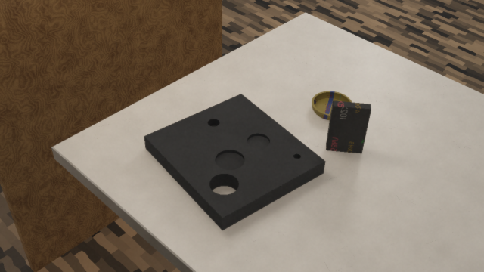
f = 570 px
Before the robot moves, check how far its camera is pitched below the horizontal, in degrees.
approximately 41 degrees

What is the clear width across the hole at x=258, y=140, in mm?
approximately 37 millimetres

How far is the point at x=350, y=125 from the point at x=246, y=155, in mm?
approximately 171 millimetres

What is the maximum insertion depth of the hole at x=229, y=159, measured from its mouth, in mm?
approximately 6 millimetres

